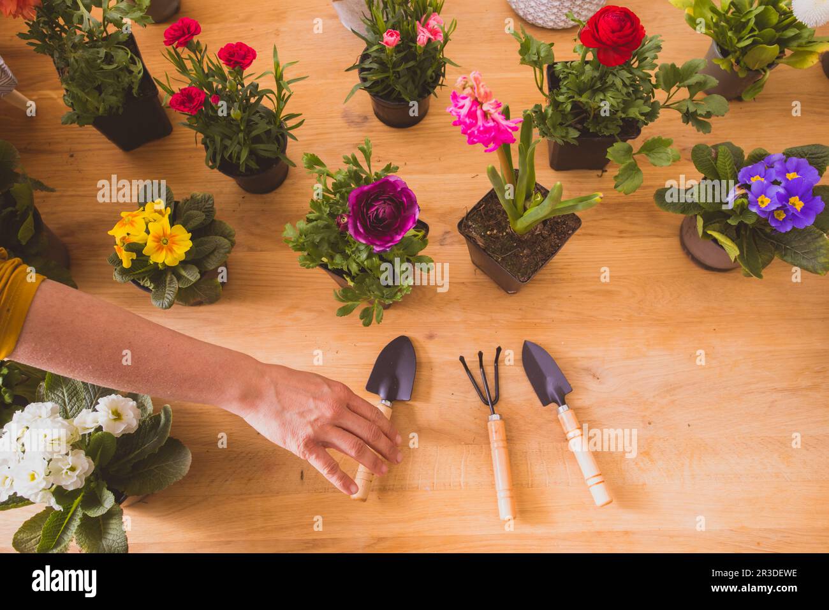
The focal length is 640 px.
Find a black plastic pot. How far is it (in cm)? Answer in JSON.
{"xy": [494, 264], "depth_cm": 65.7}
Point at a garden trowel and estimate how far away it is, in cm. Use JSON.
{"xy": [388, 391], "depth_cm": 67.7}
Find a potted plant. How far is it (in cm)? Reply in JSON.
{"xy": [513, 194], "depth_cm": 63.7}
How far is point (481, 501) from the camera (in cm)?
65.7
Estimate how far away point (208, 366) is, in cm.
61.0
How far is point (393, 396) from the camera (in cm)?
67.8
